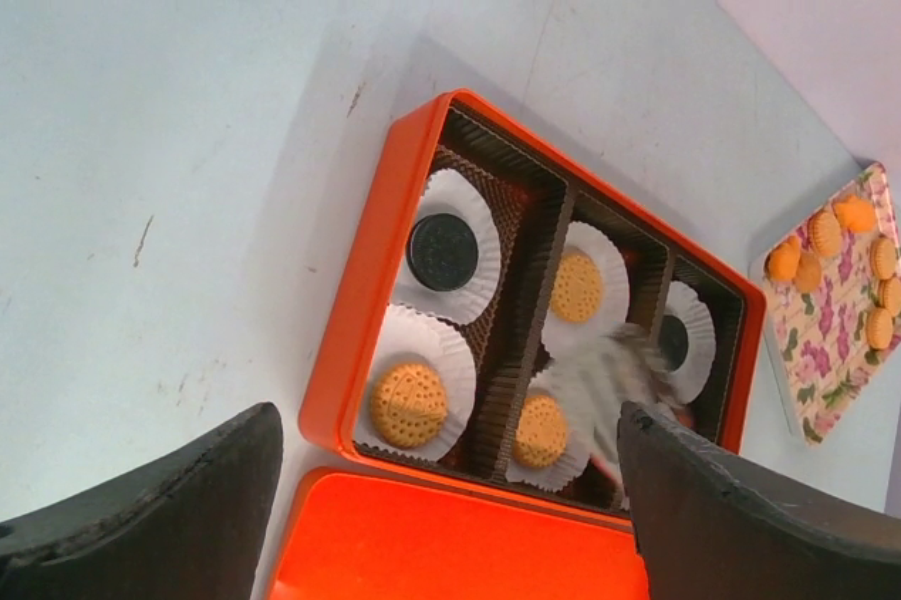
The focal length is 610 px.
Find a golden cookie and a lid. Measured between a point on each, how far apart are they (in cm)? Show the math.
Golden cookie: at (542, 437), depth ≈ 40.4 cm
Lid: at (441, 583), depth ≈ 37.8 cm
Gap across the image ≈ 10.9 cm
Depth gap = 40.4 − 37.8 = 2.6 cm
Total distance = √(gap across the image² + depth gap²) = √(10.9² + 2.6²) = 11.2 cm
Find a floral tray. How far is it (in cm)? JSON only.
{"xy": [826, 363], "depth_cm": 64.4}
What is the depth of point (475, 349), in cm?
38.2
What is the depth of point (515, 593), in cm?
41.1
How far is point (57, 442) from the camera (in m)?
0.266
